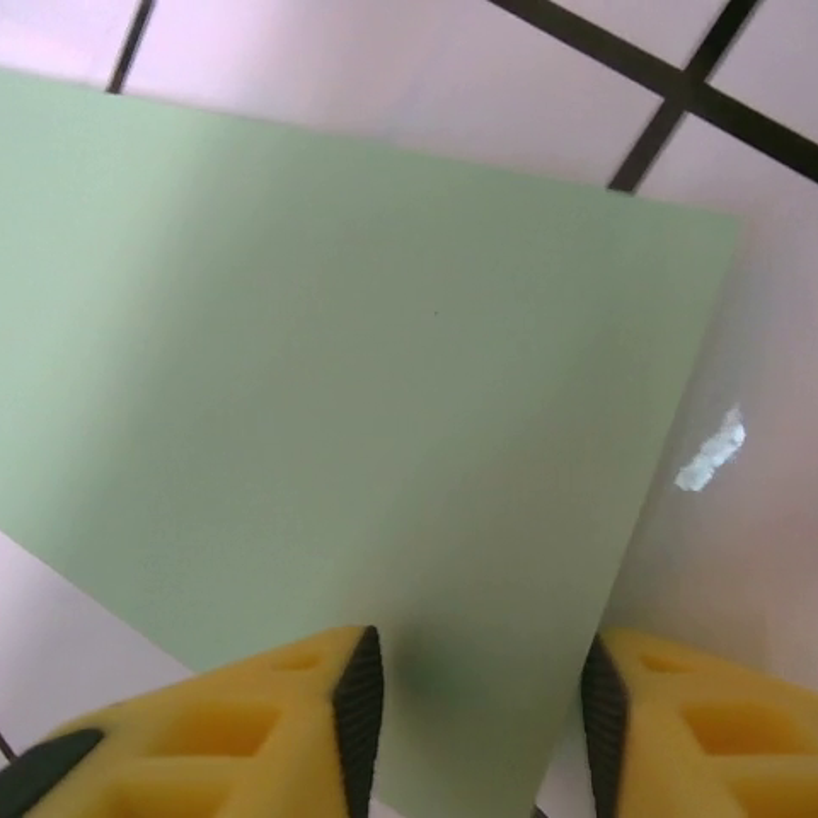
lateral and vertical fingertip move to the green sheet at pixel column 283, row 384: Left: 3.5 cm / up: 2.4 cm.
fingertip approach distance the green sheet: 3.9 cm.
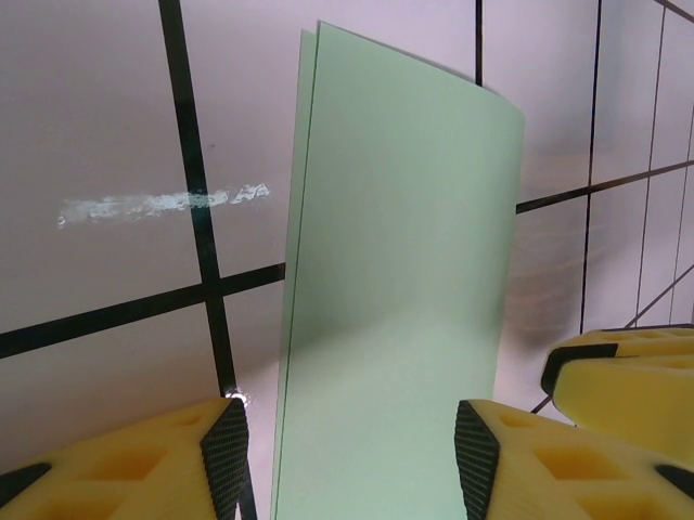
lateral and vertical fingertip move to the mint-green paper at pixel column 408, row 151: Right: 1.6 cm / up: 4.6 cm.
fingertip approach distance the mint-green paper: 5.5 cm.
